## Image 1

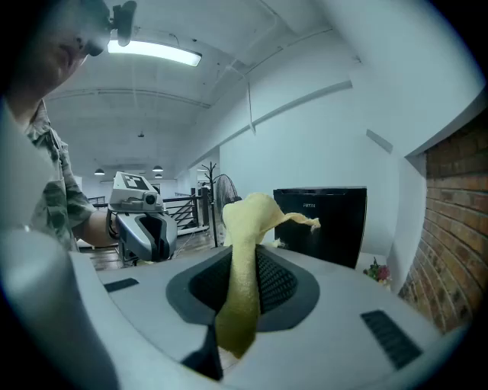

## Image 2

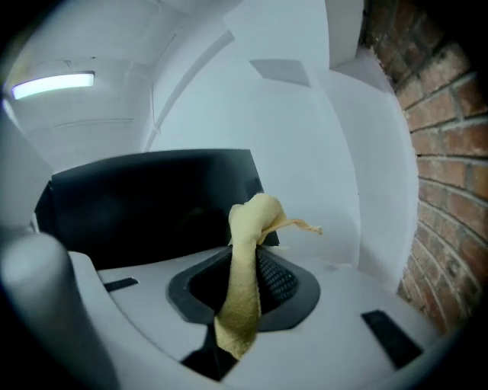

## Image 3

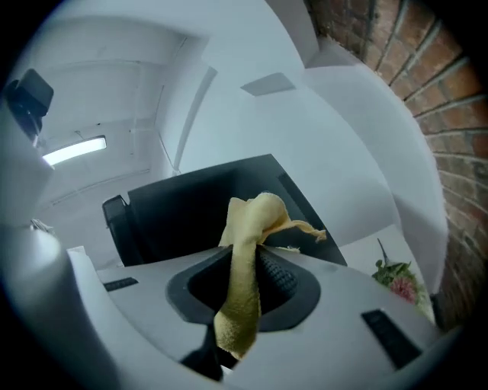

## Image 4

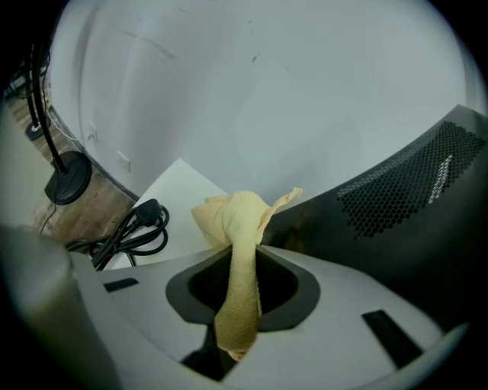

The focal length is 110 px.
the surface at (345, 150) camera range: 263 mm
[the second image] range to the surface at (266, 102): 452 mm
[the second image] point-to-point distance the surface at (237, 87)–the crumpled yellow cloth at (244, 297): 781 mm
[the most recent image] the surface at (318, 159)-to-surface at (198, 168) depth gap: 56 mm
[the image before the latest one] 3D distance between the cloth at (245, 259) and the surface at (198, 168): 1125 mm
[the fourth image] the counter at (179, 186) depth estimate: 210 mm
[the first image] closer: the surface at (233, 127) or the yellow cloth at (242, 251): the yellow cloth at (242, 251)
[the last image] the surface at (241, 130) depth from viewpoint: 278 mm
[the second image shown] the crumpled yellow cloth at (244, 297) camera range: 81 mm
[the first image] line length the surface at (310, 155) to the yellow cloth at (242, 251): 1139 mm
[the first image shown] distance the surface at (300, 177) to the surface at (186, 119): 3802 mm
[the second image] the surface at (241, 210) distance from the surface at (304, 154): 416 mm
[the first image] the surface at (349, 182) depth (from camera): 734 mm
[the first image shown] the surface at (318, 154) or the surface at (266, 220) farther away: the surface at (318, 154)
